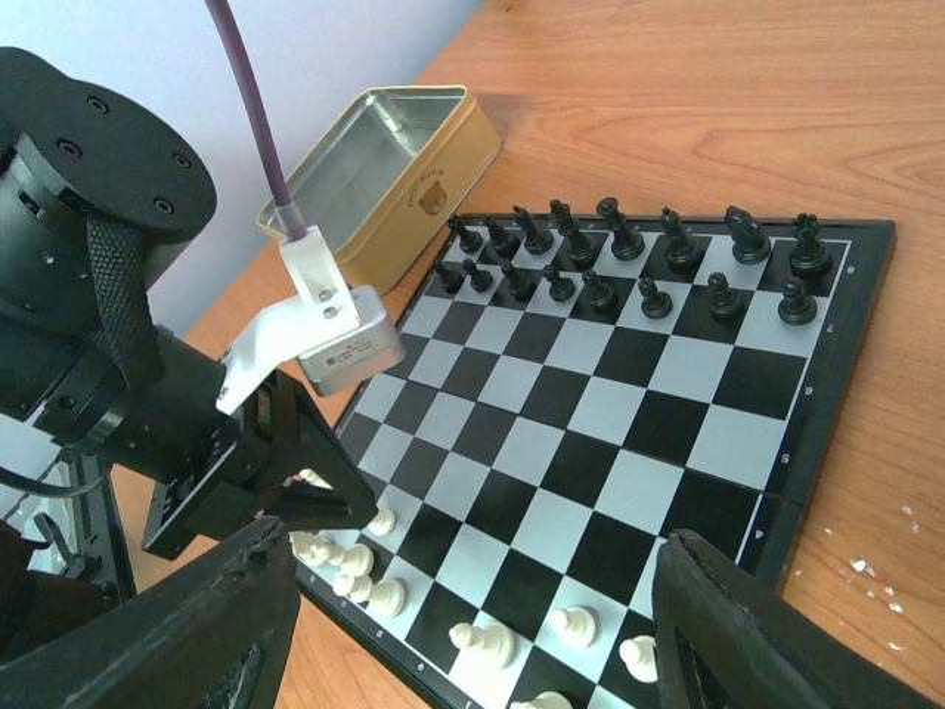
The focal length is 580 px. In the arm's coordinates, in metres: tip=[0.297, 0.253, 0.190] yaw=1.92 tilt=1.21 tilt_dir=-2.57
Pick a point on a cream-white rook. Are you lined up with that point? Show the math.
Cream-white rook: at (490, 641)
Where the gripper would land if it went straight down: (714, 686)
Error right in the picture ≈ -0.084 m
Error up in the picture ≈ 0.021 m
Picture right, in the arm's axes = (cos(yaw), sin(yaw)) = (cos(1.92), sin(1.92)) = (-0.342, 0.940)
Picture up, in the arm's axes = (-sin(yaw), cos(yaw)) = (-0.940, -0.342)
Move = error right × picture right + error up × picture up = -0.084 × (-0.342, 0.940) + 0.021 × (-0.940, -0.342) = (0.009, -0.086) m
New position = tip + move = (0.297, 0.253) + (0.009, -0.086) = (0.306, 0.167) m
Distance to move = √(0.009² + (-0.086)²) = 0.086 m
Lined up (within 0.02 m)? 0.086 ≥ 0.02, so no
